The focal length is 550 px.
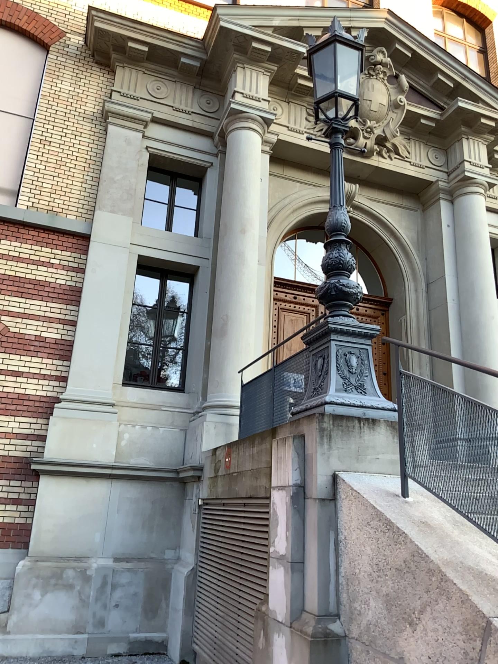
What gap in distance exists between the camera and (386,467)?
3.67 metres

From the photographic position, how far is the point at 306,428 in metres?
3.85

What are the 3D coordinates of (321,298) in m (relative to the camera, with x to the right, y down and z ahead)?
(0.61, -0.22, 4.55)

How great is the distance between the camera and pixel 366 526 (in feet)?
10.5

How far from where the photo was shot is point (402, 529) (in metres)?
2.89

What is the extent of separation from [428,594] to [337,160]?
347 cm

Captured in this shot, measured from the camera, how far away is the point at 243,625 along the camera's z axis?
4.51m

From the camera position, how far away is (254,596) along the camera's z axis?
443 cm

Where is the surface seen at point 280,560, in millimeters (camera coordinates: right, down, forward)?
(206, 1510, 3529)

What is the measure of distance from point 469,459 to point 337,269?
6.58ft

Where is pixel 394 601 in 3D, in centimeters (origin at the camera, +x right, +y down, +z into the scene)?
(76, 143, 284)

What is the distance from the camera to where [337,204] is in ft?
15.5

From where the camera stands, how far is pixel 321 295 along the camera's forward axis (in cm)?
455

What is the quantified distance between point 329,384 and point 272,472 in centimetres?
76

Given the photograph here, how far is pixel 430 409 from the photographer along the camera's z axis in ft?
10.8
